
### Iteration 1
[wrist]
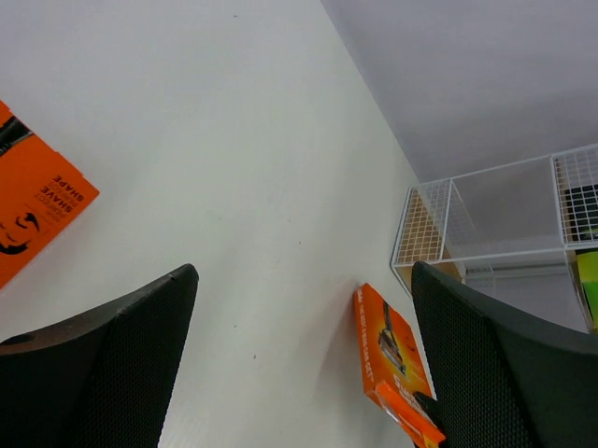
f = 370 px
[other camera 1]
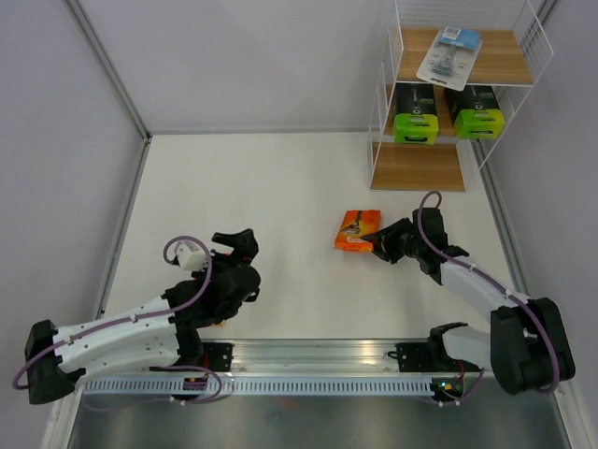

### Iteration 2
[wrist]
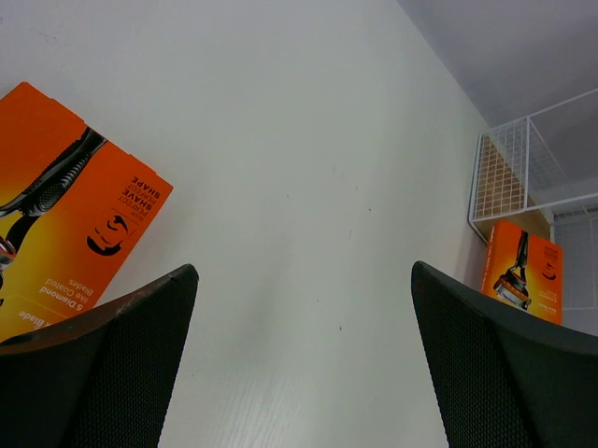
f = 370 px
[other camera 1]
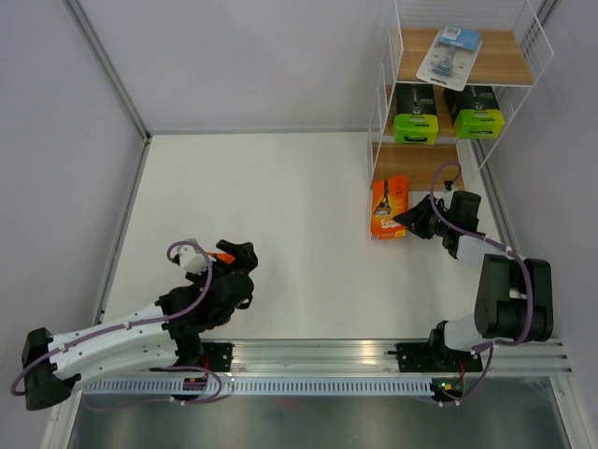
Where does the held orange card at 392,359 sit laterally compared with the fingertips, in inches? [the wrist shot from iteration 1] right by 3.8
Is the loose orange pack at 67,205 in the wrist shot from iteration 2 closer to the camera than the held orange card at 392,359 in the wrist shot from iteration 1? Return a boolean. true
